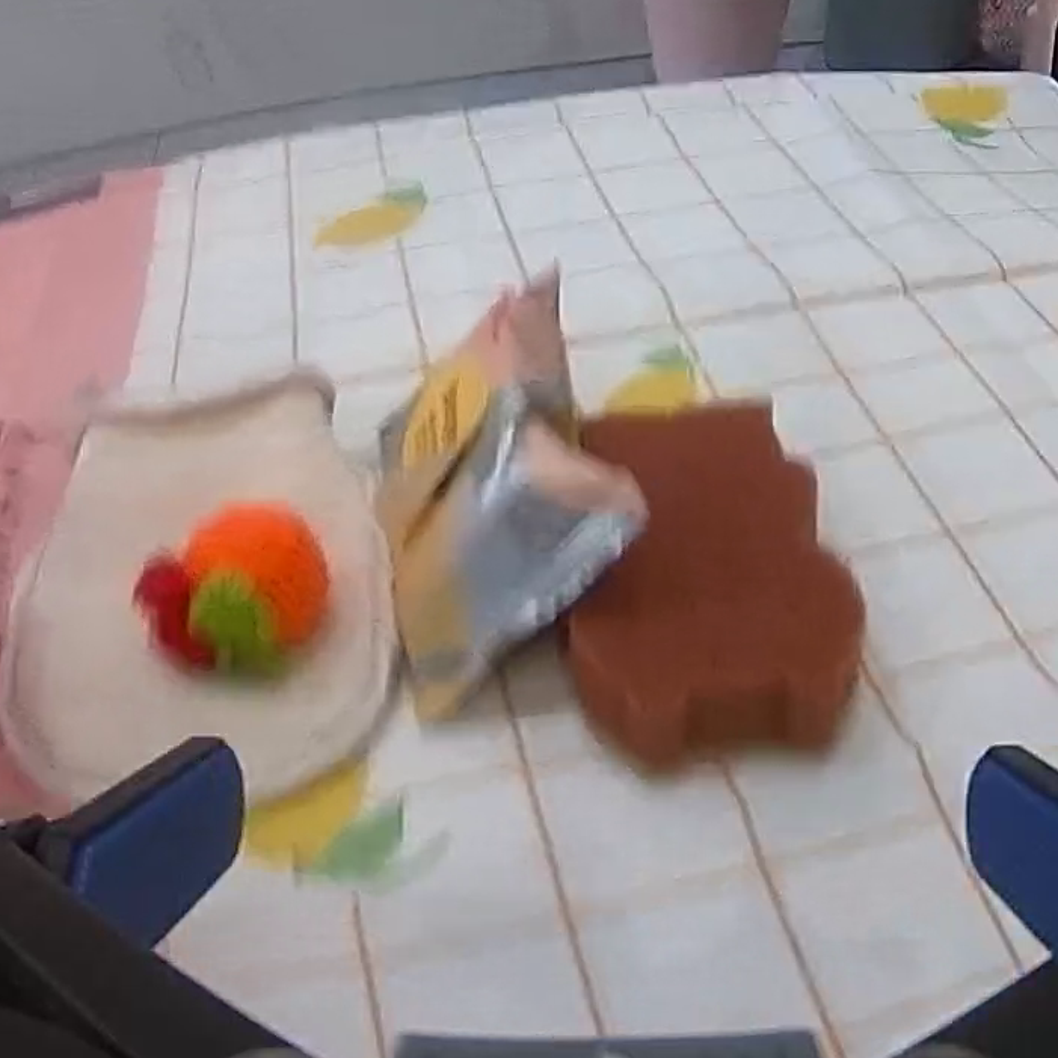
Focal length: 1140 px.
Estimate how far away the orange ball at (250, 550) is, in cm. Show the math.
Physical size ≈ 3.9 cm
Edge pixels: (205, 519), (325, 603)
Size in the image = sqrt((325 - 205)^2 + (603 - 519)^2) = 146 px
Depth = focal length * physical size / size in the image = 1140 * 3.9 / 146 = 30.5 cm
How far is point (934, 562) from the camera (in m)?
0.329
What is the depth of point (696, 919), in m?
0.246
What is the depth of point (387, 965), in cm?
23.7
